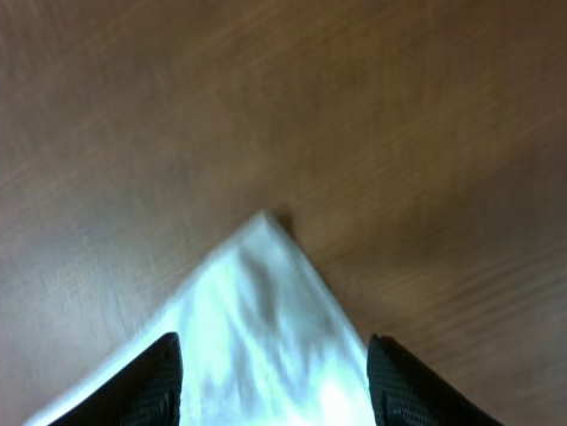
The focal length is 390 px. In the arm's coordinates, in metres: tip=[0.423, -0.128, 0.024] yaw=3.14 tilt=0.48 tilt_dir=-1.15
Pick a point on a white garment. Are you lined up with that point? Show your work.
White garment: at (275, 350)
Spot straight below the gripper: (304, 317)
Gap right in the picture: about -0.010 m
Gap up in the picture: about -0.012 m
Picture right, in the arm's axes = (cos(yaw), sin(yaw)) = (cos(3.14), sin(3.14)) = (-1.000, 0.002)
Picture up, in the arm's axes = (-sin(yaw), cos(yaw)) = (-0.002, -1.000)
Move = gap right * picture right + gap up * picture up = -0.010 * (-1.000, 0.002) + (-0.012) * (-0.002, -1.000) = (0.010, 0.012) m
Target = tip + move = (0.423, -0.128) + (0.010, 0.012) = (0.433, -0.116) m
Length of the move = sqrt(0.010^2 + 0.012^2) = 0.016 m
Lined up (within 0.02 m)? 0.016 < 0.02, so yes
